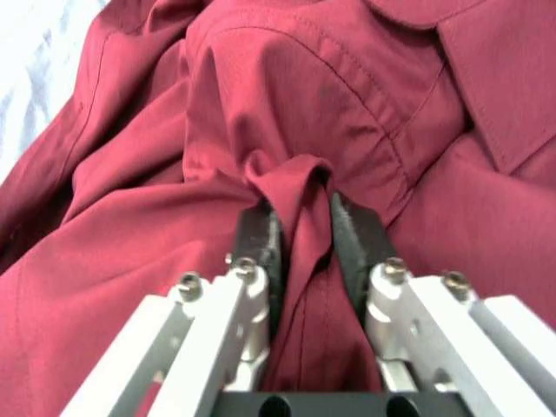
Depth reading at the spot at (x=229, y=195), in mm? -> 133 millimeters
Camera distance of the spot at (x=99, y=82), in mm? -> 199 millimeters
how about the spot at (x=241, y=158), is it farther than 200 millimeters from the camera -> Nope
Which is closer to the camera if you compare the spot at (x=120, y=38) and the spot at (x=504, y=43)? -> The spot at (x=504, y=43)
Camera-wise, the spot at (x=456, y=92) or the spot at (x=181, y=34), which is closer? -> The spot at (x=456, y=92)
